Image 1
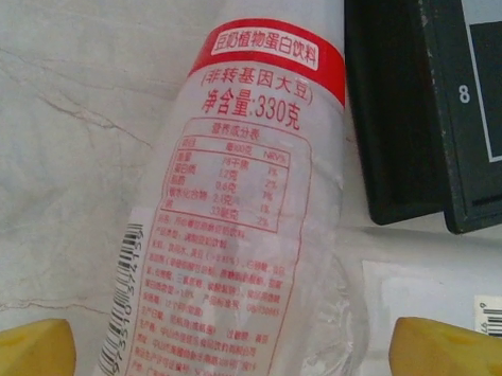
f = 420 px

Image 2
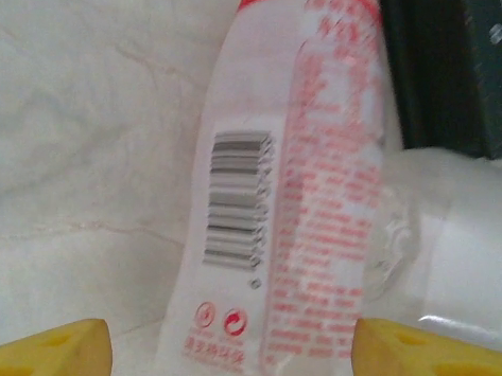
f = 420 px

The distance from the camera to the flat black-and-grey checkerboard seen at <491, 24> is 13.4 cm.
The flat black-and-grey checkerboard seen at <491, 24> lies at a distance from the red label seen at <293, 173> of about 8.7 cm.
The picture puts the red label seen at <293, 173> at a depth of 10.4 cm.
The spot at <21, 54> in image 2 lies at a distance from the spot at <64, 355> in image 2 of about 11.3 cm.
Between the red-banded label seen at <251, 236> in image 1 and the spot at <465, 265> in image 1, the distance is 12.0 cm.
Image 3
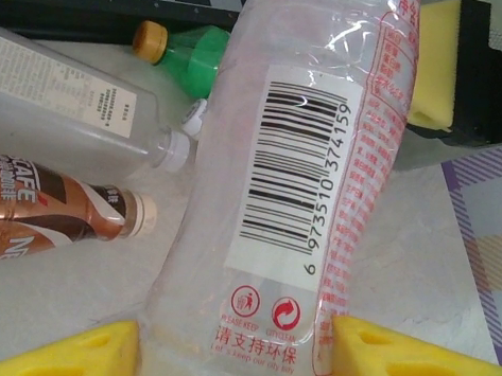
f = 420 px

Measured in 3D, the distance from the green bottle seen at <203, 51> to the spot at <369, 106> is 26.4 cm.
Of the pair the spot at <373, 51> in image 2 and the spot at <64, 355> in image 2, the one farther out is the spot at <373, 51> in image 2.
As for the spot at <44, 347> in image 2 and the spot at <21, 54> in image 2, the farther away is the spot at <21, 54> in image 2.
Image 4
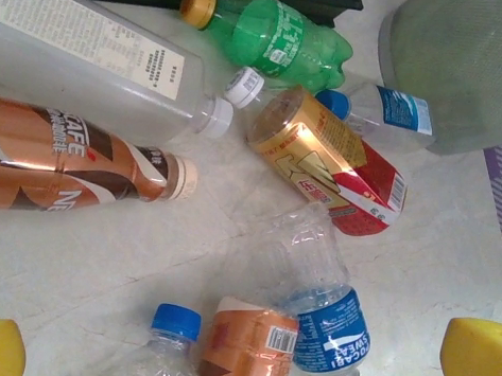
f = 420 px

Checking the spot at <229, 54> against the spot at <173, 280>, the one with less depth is the spot at <173, 280>.
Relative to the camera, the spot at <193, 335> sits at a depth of 25.9 cm.
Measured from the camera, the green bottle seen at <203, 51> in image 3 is 32.7 cm away.
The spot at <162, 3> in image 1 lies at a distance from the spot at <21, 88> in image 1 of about 5.4 cm.
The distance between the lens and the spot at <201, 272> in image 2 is 10.7 cm.
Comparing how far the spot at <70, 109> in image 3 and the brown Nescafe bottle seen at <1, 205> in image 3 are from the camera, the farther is the spot at <70, 109> in image 3.
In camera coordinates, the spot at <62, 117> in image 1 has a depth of 12.9 cm.
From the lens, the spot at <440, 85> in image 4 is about 46.9 cm away.
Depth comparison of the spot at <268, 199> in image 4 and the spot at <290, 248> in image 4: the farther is the spot at <268, 199> in image 4.
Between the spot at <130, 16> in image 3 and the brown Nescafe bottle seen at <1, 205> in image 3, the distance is 17.8 cm.
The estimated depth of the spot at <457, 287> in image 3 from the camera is 60.0 cm.
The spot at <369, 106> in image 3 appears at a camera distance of 8.8 cm.
